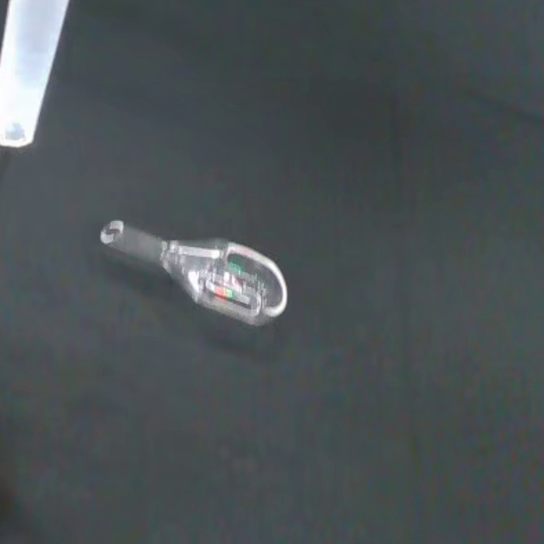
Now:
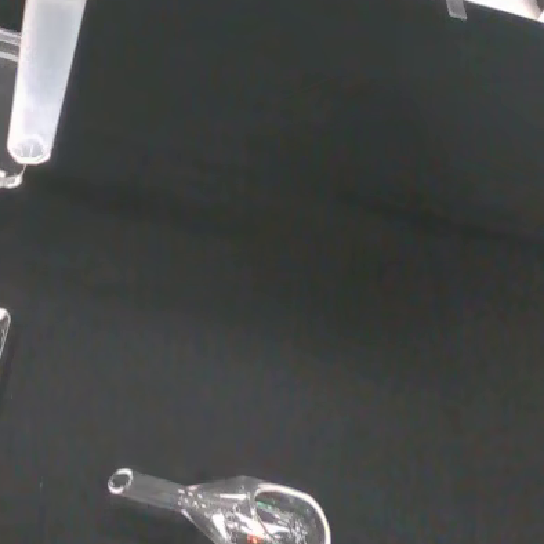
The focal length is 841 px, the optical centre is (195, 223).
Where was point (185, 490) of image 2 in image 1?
[167, 246]
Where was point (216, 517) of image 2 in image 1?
[191, 272]
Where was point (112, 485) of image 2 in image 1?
[104, 236]
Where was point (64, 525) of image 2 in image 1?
[61, 262]
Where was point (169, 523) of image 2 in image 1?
[151, 274]
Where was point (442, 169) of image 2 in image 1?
[413, 21]
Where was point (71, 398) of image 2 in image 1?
[69, 165]
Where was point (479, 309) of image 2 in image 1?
[431, 144]
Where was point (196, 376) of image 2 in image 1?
[180, 163]
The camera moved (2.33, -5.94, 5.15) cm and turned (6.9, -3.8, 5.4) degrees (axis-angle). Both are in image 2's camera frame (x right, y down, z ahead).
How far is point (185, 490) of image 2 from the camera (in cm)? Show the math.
Match in image 1: (167, 246)
Lens distortion: small
Without the rotation = (167, 246) rotated by (-6.9, 3.8, -5.4) degrees = (230, 348)
Disparity in y = 348 - 490 = -142 px
Pixels from centre = 348 - 223 = 125 px
Depth = (focal length × move down - pixels from centre × move ahead) / disparity = (841 × (-5.94) - 125 × 5.15) / (-142) = (-4995.54 - 643.75) / (-142) = -5639.29 / (-142) = 39.7 cm
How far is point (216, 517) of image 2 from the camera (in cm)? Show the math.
Match in image 1: (191, 272)
Lens distortion: small
Without the rotation = (191, 272) rotated by (-6.9, 3.8, -5.4) degrees = (257, 372)
Disparity in y = 372 - 517 = -145 px
Pixels from centre = 372 - 223 = 149 px
Depth = (focal length × move down - pixels from centre × move ahead) / disparity = (841 × (-5.94) - 149 × 5.15) / (-145) = (-4995.54 - 767.35) / (-145) = -5762.89 / (-145) = 39.7 cm
